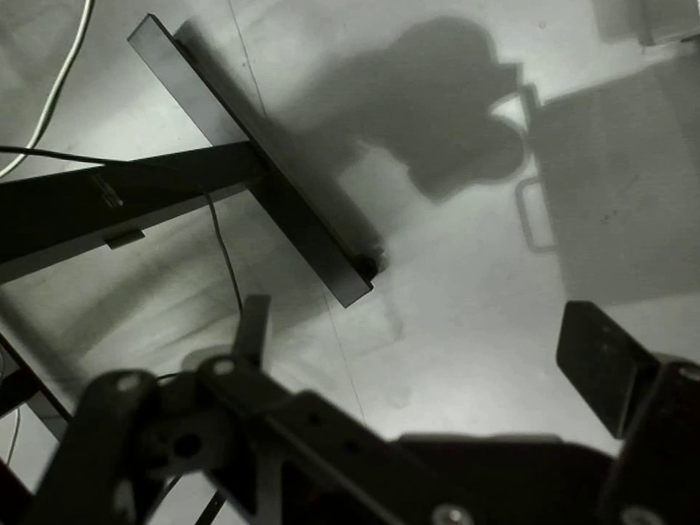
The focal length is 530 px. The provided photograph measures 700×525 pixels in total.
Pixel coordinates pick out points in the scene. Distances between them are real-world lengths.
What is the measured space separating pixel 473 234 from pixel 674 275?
0.322 metres

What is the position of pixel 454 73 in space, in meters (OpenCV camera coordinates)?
(0.169, -0.307, 0.880)

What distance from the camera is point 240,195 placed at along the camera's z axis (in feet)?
3.342

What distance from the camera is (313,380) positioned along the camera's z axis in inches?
43.80

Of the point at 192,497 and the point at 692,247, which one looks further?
the point at 192,497

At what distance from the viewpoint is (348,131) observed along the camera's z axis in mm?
943

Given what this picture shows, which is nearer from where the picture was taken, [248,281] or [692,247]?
[692,247]

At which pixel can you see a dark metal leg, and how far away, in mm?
(71, 212), 470 mm

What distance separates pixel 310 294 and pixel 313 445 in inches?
38.12

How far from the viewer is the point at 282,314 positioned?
3.530 ft

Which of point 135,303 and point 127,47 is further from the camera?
point 135,303

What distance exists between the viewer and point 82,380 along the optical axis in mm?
1228

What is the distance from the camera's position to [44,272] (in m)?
1.167

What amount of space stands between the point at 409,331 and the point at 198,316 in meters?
0.439

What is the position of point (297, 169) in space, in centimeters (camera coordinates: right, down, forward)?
(-9.8, -17.2, 98.3)

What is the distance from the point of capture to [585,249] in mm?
914

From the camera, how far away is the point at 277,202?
3.077 feet

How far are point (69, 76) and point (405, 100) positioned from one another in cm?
67.5
